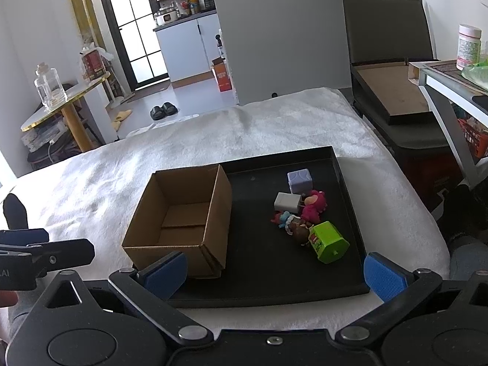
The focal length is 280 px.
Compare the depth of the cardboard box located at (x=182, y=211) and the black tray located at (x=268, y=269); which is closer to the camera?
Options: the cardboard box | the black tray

the black tray

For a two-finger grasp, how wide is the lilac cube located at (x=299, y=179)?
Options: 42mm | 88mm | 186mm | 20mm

42mm

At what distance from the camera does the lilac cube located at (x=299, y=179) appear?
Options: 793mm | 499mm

499mm

